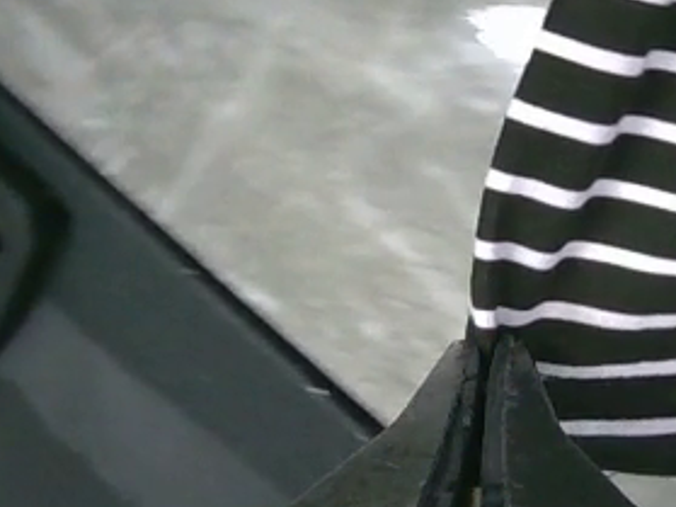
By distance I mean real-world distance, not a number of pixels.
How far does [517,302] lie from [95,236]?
4.55 inches

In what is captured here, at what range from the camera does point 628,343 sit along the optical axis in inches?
6.71

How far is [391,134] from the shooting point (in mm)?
197

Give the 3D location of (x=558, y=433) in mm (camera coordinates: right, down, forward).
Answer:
(24, 20, 102)

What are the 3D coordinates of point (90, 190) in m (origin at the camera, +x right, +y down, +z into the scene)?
(-0.058, -0.015, 0.242)

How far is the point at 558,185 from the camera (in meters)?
0.165

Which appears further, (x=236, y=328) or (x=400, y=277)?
(x=236, y=328)

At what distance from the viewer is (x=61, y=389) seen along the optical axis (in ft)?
0.859

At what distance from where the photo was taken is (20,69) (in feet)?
0.811

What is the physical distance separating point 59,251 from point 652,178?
0.153 metres

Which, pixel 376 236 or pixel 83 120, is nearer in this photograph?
pixel 376 236

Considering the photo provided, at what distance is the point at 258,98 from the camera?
21.3 cm

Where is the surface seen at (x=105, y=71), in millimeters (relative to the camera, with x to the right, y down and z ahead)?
(-52, -42, 233)

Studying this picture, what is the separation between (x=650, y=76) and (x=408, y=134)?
55 millimetres

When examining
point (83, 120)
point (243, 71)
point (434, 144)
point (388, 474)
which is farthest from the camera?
point (83, 120)

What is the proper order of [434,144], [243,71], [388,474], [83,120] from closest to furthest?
[388,474], [434,144], [243,71], [83,120]

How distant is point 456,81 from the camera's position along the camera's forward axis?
0.612 feet

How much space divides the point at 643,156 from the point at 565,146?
14mm

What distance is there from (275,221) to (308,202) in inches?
0.42

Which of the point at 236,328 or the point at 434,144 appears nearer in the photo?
the point at 434,144

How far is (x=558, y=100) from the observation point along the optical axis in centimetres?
16.2

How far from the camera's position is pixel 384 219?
0.203 metres

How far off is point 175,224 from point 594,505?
166 millimetres
